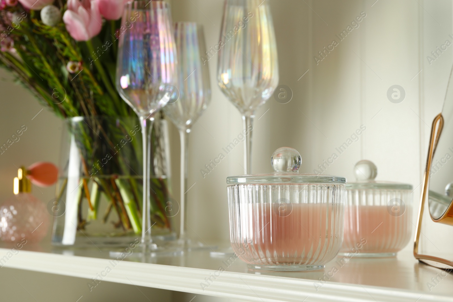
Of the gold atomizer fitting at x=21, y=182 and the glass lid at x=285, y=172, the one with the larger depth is the gold atomizer fitting.
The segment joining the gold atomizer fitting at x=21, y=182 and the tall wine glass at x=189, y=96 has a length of 235 mm.
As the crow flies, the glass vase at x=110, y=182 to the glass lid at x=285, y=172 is 286 mm.
